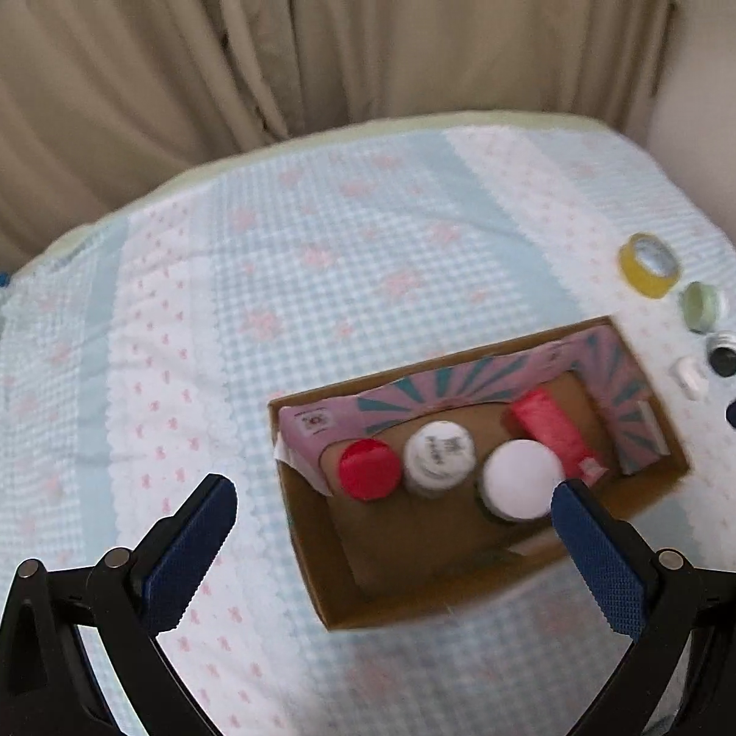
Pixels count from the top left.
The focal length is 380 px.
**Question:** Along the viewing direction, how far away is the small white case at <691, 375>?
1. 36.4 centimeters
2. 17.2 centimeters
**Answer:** 1.

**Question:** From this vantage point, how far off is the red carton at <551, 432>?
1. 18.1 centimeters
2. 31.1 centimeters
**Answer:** 2.

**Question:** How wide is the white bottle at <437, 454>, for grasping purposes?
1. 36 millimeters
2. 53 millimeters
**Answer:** 2.

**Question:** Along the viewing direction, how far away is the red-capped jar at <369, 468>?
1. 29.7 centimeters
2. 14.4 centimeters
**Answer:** 1.

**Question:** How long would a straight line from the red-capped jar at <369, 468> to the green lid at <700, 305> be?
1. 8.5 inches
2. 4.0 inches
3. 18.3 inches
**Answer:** 3.

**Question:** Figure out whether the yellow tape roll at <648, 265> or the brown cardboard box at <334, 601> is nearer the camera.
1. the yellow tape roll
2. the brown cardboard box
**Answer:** 2.

